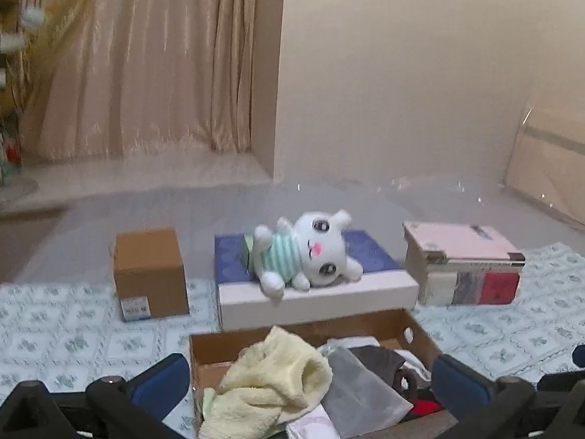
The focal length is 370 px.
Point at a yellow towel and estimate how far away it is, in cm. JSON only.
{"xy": [280, 378], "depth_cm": 39.7}
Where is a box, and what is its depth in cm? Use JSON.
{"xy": [147, 260], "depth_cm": 59.0}
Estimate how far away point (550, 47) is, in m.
1.347
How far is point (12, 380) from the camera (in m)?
0.411
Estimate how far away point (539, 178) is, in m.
1.515
